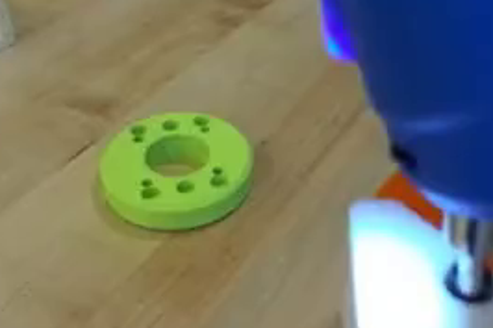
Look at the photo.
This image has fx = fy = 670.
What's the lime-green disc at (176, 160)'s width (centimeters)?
Roughly 8.5 cm.
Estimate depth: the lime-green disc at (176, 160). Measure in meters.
Roughly 0.416 m.
